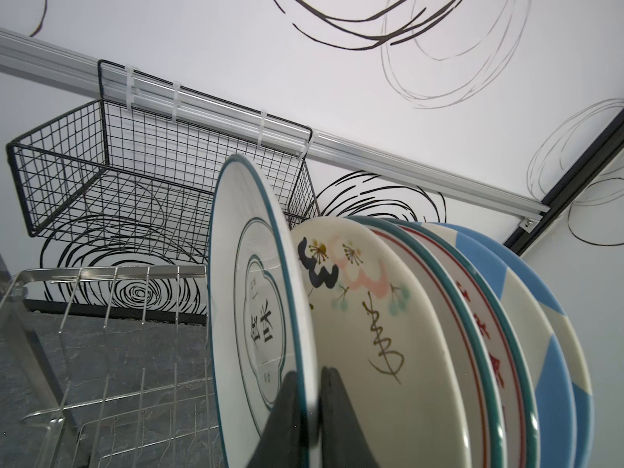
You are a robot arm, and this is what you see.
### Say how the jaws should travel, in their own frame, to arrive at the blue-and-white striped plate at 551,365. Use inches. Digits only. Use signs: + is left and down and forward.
(-4.9, 1.2, 1.1)

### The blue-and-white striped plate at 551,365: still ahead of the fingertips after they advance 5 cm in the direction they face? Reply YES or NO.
NO

